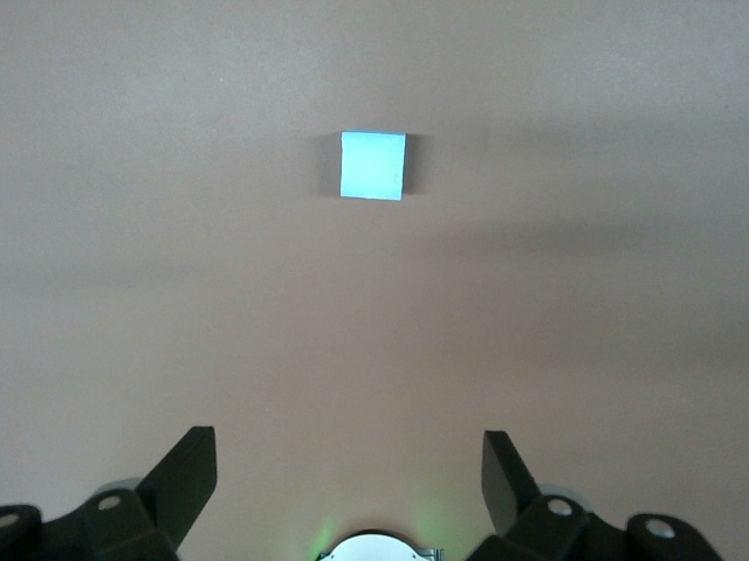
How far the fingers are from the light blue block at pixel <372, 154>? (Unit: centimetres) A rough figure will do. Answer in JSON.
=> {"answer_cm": 32}
